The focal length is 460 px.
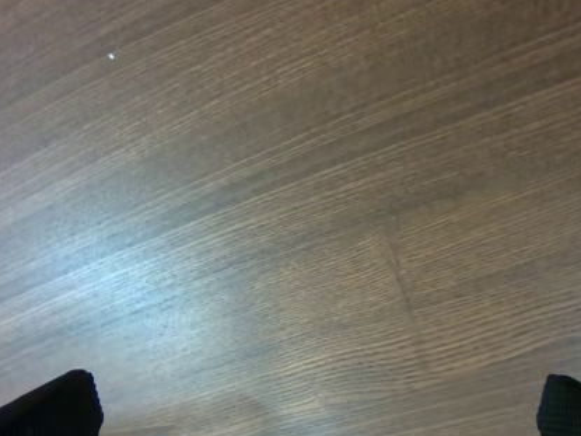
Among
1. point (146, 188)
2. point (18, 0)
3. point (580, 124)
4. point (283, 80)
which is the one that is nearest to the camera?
point (580, 124)

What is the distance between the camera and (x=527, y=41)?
0.831 feet

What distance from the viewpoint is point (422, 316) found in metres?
0.274

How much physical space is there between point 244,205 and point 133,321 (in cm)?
11.8

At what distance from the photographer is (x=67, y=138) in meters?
0.338

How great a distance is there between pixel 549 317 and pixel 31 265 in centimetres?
35.9

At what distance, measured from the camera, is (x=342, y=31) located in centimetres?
28.2

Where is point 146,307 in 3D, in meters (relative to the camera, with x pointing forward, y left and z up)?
(0.325, 0.101, -0.063)

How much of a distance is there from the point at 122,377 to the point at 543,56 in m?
0.347

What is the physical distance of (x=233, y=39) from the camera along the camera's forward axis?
11.88 inches

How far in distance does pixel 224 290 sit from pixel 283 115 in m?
0.122

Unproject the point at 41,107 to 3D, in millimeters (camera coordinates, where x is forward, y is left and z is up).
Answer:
(343, 180, 80)

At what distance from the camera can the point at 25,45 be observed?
34.5 cm

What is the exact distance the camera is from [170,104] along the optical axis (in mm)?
315

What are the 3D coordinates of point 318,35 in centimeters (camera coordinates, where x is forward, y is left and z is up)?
(28.6, -1.8, 11.4)

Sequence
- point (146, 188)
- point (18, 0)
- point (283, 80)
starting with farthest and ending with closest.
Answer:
1. point (18, 0)
2. point (146, 188)
3. point (283, 80)

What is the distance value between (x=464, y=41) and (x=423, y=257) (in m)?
0.130

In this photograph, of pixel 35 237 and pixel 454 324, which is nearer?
pixel 454 324

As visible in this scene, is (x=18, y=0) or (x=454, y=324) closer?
(x=454, y=324)

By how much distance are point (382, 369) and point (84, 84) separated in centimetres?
28.3

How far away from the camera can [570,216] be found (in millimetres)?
250

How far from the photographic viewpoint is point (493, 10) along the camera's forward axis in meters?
0.258
